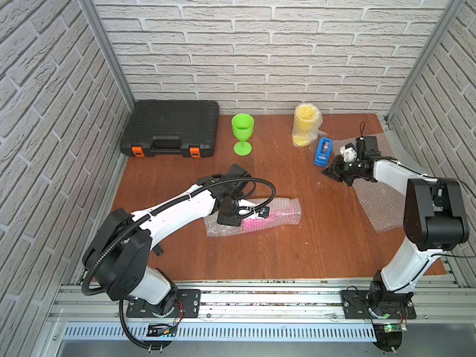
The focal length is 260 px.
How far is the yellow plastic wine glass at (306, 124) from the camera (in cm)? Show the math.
Real size ≈ 17.4 cm
Edge pixels: (304, 145), (307, 104)
Size in the image = √((307 − 304)² + (145 − 104)²) = 41 px
Distance = focal length × real size / size in the image = 260 × 17.4 / 41 = 110.3 cm
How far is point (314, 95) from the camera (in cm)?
118.2
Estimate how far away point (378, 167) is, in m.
0.697
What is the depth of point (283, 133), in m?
1.170
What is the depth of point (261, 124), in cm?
120.6
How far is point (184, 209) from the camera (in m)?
0.530
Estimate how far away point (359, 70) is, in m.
1.085
